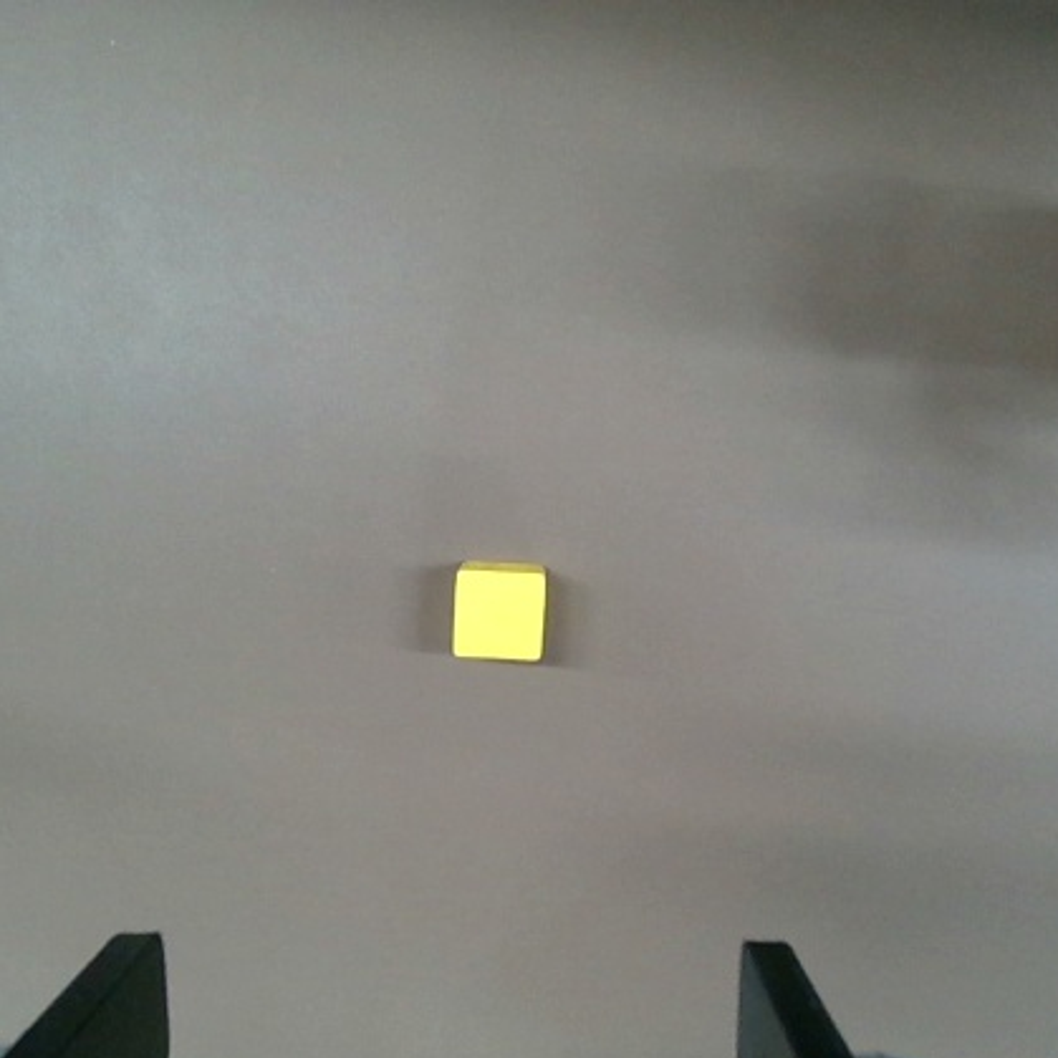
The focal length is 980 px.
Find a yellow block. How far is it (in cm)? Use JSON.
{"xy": [501, 599], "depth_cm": 54.6}
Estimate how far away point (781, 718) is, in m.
0.606
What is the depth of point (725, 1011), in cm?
63.5
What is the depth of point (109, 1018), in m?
0.129
